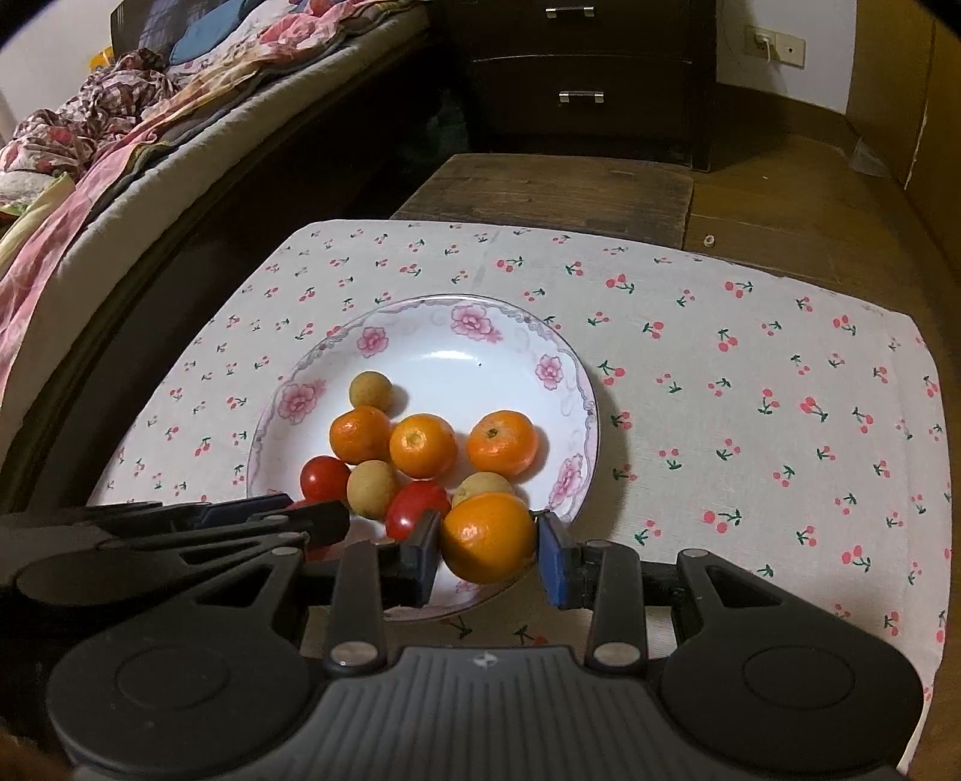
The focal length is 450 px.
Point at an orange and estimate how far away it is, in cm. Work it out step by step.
Location: (488, 535)
Edge pixels: (472, 496), (503, 579)
Size in the image = sqrt((503 - 472)**2 + (579 - 496)**2) = 89 px
Physical size ~ 2.8 cm
Depth = focal length * physical size / size in the image = 450 * 2.8 / 89 = 14.2 cm
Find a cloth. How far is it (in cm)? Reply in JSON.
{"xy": [772, 416], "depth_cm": 21.0}
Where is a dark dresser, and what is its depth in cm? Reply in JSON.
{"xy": [599, 77], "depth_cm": 68.5}
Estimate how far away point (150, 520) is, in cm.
14.0
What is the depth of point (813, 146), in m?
0.822
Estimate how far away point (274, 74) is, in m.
0.410
